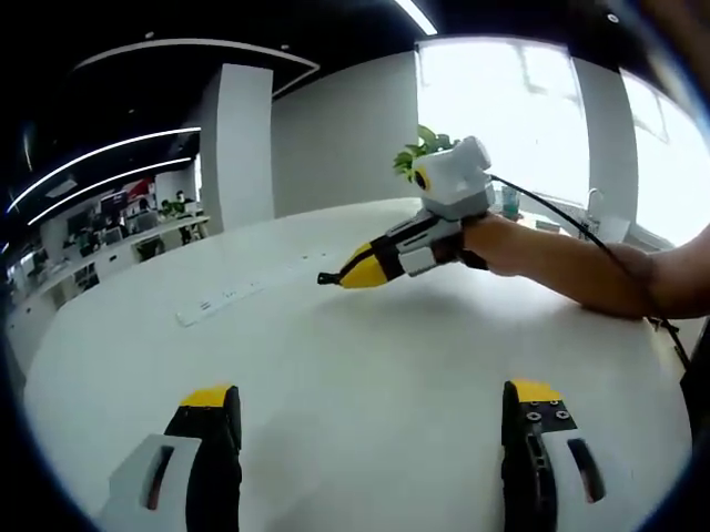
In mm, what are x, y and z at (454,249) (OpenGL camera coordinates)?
(87, 28, -219)

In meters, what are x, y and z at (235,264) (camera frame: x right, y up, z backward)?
(-0.260, 0.028, -0.419)

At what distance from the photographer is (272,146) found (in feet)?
9.770

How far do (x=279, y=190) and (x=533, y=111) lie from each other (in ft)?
11.250

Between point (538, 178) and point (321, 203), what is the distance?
253.6 cm

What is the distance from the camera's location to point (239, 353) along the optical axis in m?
0.190

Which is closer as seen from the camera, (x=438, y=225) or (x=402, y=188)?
(x=438, y=225)

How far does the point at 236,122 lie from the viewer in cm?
181.0

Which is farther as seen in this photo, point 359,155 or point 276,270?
point 359,155

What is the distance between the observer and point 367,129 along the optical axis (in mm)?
2215

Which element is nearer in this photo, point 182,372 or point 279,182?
point 182,372

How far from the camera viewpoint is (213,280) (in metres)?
0.346

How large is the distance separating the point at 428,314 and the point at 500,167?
2.210 meters

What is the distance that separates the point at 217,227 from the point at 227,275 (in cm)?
239.1

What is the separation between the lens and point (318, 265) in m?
0.396

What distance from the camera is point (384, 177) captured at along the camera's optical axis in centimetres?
235.9

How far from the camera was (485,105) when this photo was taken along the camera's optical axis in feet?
5.154
